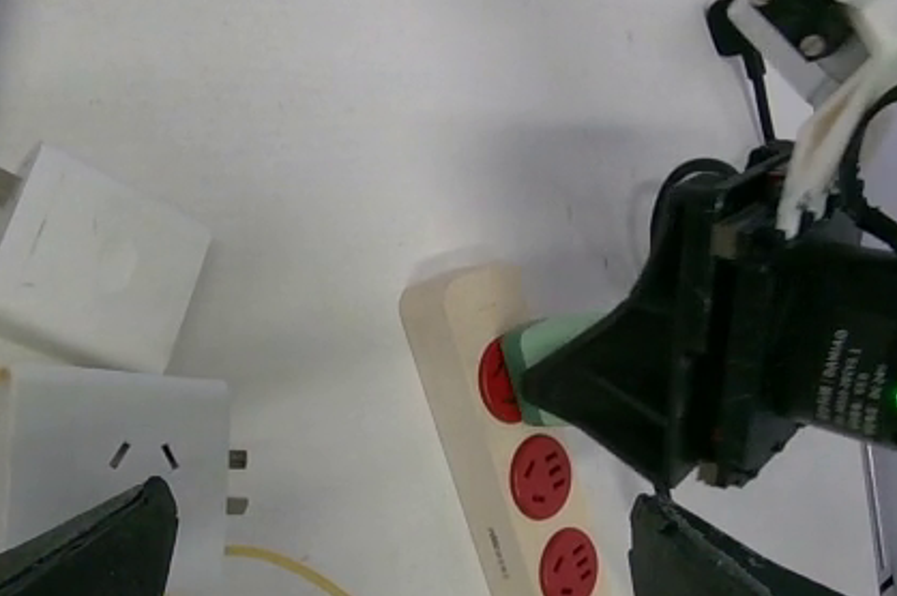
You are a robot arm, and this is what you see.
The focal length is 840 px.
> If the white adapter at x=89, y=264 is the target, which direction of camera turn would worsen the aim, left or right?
right
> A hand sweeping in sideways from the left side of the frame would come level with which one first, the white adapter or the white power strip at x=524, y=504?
the white adapter
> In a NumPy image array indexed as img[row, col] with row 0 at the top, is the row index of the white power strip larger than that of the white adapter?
yes
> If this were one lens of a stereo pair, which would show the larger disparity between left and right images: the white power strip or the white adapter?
the white adapter
